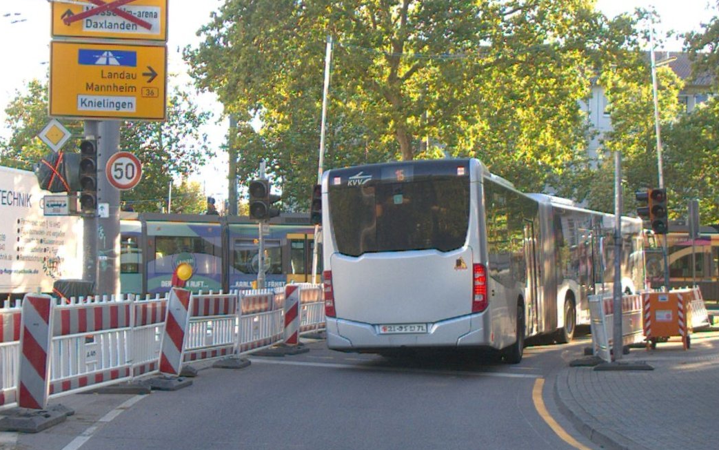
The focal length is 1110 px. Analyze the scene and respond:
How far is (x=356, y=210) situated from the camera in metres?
16.5

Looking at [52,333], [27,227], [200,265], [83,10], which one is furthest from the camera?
[200,265]

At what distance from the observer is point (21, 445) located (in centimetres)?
907

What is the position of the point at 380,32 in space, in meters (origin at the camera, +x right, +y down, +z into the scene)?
(0.52, -4.71, 28.96)

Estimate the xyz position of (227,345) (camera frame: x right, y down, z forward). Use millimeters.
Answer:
(-2014, 1752, 16881)

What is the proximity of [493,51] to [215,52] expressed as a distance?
791 cm

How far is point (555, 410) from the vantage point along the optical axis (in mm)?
12938

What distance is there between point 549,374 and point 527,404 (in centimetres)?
420

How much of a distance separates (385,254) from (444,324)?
130 centimetres

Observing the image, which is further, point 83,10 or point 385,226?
point 83,10

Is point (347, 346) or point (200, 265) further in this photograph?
point (200, 265)

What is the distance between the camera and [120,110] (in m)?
17.9

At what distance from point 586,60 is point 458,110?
182 inches

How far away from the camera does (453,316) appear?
16.0m

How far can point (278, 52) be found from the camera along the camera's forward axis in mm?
29713

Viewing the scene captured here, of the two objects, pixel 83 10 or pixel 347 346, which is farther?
pixel 83 10

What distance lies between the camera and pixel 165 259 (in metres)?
38.9

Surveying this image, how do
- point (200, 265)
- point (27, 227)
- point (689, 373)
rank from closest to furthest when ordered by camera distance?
point (689, 373) < point (27, 227) < point (200, 265)

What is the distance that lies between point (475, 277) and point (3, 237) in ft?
37.0

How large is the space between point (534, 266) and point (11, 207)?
35.6 ft

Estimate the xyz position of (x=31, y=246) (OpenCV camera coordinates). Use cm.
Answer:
(-716, 45, 2386)

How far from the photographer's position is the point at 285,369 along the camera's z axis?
1677cm

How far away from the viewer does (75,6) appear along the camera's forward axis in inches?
700
